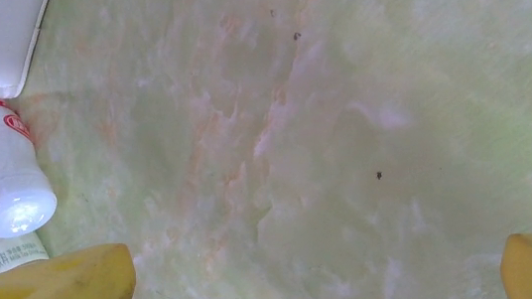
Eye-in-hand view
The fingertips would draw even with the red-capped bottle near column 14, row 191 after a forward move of 20.0 centimeters.
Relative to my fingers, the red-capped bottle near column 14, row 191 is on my left.
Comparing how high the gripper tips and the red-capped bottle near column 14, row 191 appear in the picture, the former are lower.
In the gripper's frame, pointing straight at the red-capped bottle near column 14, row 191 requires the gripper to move down.
